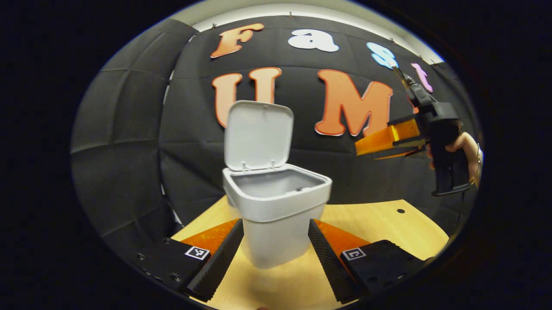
Report the depth value at the bin at pixel (276, 215). (in cm) Number only.
21.0
Let me know the depth of the surface at (183, 212). (in cm) Number only.
65.8
Need to know if the surface at (359, 220) is further from the camera than the surface at (314, 221). (yes/no)
Yes.
Is the surface at (243, 105) farther from the camera than the surface at (338, 155)? (yes/no)
No.
Distance from camera to the surface at (171, 133) minus distance to the surface at (374, 115): what is it (cm)? Number only.
11.6
How far apart, point to point, are the bin at pixel (276, 215) and the table at pixel (380, 226) (cm)? Number only.
52.2
